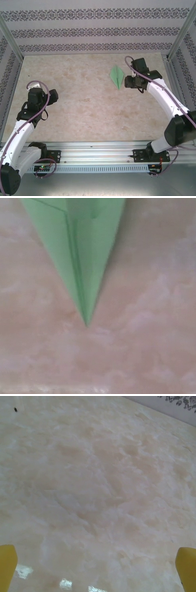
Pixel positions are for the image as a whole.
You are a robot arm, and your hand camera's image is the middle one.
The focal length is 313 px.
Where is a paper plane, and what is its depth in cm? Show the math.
Location: (78, 215)
Opposite edges: (29, 215), (114, 239)
Span in pixels = sqrt((114 - 29)^2 + (239 - 215)^2) = 88 px
Real span ≈ 8.1 cm
Distance = focal length * real span / span in pixels = 313 * 8.1 / 88 = 28.8 cm
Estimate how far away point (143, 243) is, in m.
0.28
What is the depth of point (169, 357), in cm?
26.7
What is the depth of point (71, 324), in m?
0.27
